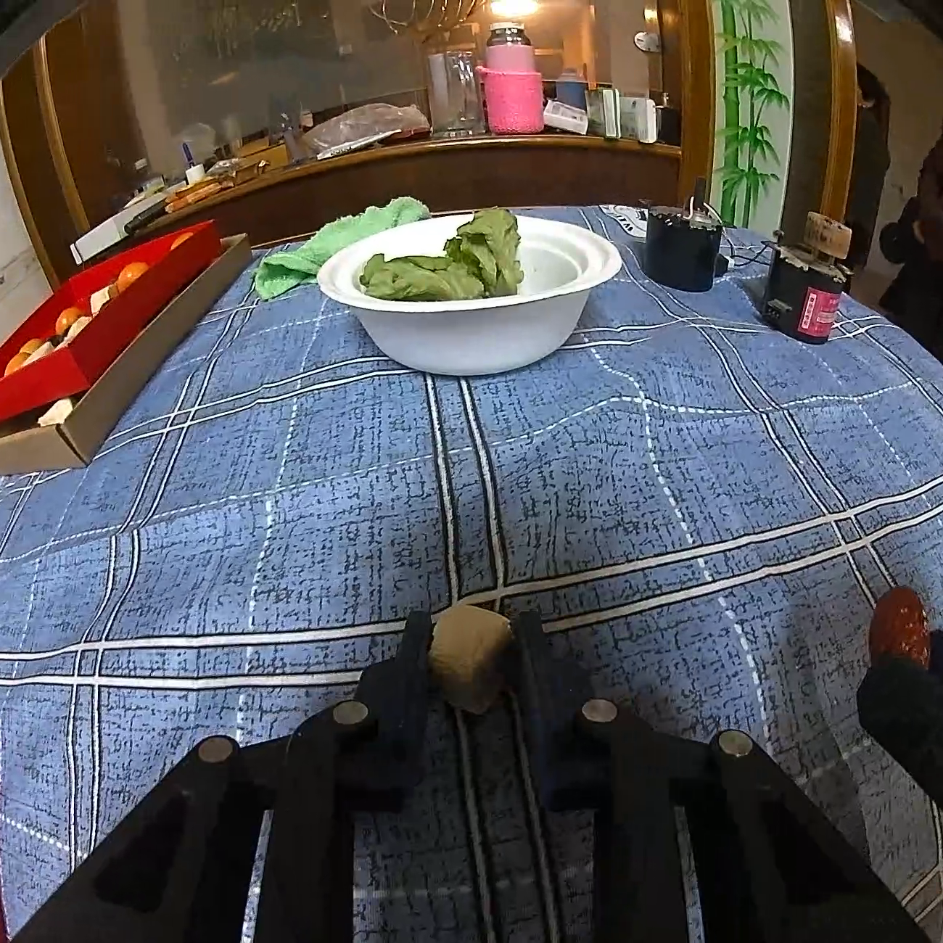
**Please report the distance between the lens and the black pot at (682, 247).
(a) 53.8 cm
(b) 24.6 cm
(c) 36.4 cm**
(b) 24.6 cm

**Would you say the dark jar at (809, 298) or the green cloth at (330, 244) is farther from the camera?
(a) the dark jar
(b) the green cloth**
(b) the green cloth

**In this image, is the round tan fruit at (469, 653) narrower than 4 cm?
(a) Yes
(b) No**
(a) Yes

**What depth would a depth sensor at the camera report for the round tan fruit at (469, 653)?
(a) 6.9 cm
(b) 22.0 cm
(c) 14.9 cm
(d) 10.1 cm**
(d) 10.1 cm

